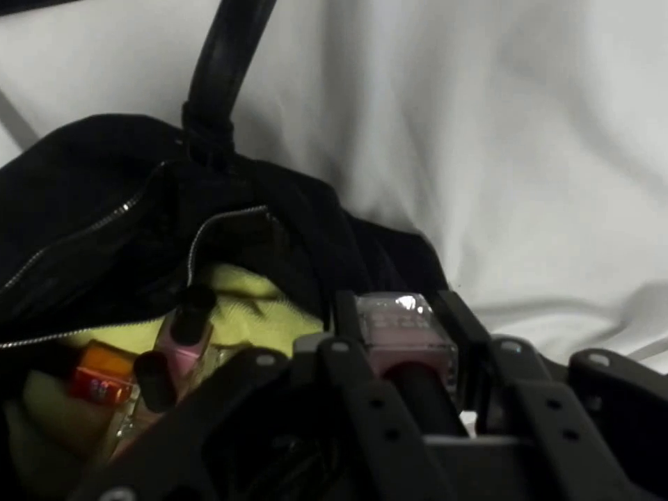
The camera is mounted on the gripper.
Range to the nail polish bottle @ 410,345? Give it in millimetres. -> Depth: 143 millimeters.
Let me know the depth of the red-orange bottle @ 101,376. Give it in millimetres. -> Looks like 288 millimeters.
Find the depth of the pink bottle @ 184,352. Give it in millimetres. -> The depth is 267 millimeters.
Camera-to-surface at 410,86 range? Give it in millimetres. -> That's 276 millimeters.
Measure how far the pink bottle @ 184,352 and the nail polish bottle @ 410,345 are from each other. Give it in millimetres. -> Just about 162 millimeters.
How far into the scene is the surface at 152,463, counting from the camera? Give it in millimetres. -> 85 millimeters from the camera.
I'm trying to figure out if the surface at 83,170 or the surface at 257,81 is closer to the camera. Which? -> That's the surface at 83,170.
